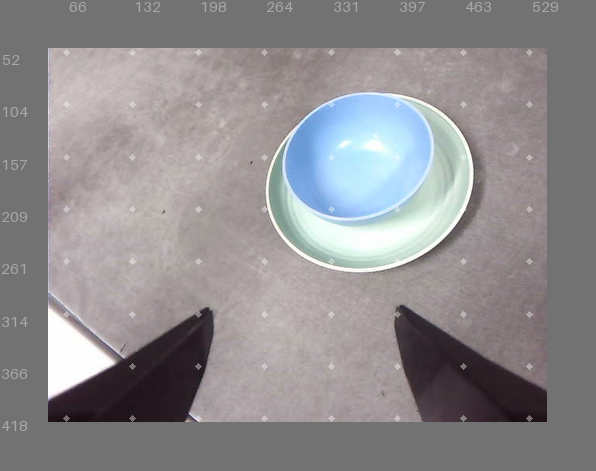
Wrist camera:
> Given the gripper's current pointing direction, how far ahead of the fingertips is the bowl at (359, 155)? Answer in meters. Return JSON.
{"answer_m": 0.288}
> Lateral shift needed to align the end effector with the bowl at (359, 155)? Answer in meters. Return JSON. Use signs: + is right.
{"right_m": 0.061}
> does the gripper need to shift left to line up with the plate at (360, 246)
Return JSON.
{"answer": false}
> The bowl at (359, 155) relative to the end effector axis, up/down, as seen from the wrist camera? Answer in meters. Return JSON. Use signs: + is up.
{"up_m": 0.012}
